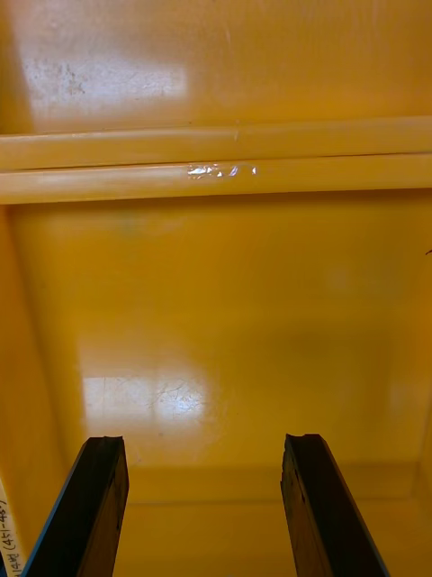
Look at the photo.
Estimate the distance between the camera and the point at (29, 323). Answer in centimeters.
25.2 centimeters.
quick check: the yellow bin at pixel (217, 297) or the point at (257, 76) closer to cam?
The point at (257, 76).
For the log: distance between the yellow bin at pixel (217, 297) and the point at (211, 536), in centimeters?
21.3 centimeters.
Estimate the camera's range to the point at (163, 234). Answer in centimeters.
23.4 centimeters.
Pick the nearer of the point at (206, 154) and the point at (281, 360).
The point at (206, 154).
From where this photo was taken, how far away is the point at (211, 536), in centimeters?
29.9 centimeters.
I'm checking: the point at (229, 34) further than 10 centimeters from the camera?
Yep.
